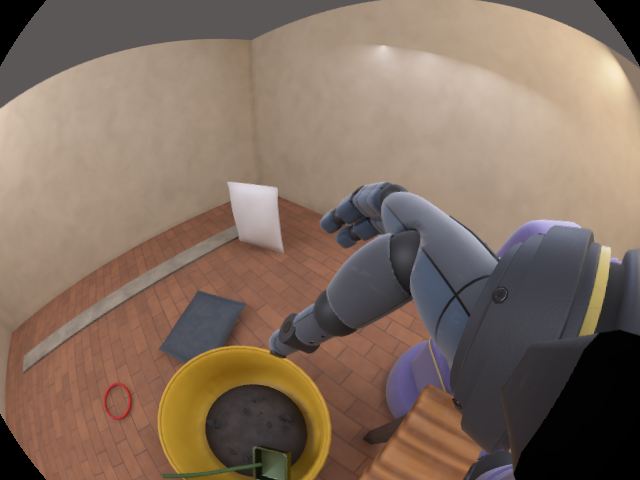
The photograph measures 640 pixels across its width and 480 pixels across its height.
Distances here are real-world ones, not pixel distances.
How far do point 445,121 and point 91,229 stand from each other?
3586 millimetres

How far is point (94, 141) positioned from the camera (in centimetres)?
122.4

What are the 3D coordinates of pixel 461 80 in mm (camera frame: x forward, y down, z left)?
(1006, -1102, -977)

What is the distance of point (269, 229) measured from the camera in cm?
182.5

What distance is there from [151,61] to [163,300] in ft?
8.151

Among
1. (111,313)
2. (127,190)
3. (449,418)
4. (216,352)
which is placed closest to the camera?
(449,418)

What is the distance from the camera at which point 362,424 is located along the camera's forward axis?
0.847 m

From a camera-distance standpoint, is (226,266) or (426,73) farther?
(226,266)

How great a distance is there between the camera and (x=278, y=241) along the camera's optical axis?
192.5 cm

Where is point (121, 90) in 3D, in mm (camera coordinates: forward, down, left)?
(1208, -1550, 2058)

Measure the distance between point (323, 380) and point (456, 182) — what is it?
5.374ft

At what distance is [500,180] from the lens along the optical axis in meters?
1.150

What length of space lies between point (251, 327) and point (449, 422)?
1.311 meters

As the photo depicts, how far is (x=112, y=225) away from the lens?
5.679 ft

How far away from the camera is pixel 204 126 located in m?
2.194

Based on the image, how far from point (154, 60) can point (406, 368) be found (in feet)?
11.299

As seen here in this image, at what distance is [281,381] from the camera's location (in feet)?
3.355

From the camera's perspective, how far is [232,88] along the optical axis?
86.66 inches

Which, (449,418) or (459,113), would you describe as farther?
(459,113)

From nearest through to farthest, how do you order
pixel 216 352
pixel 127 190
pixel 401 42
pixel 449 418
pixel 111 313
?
pixel 449 418 < pixel 216 352 < pixel 401 42 < pixel 111 313 < pixel 127 190

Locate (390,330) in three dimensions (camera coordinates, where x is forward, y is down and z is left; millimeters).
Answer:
(1343, 611, -476)

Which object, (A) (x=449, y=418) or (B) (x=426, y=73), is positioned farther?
(B) (x=426, y=73)

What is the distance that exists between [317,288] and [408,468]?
4.756 ft
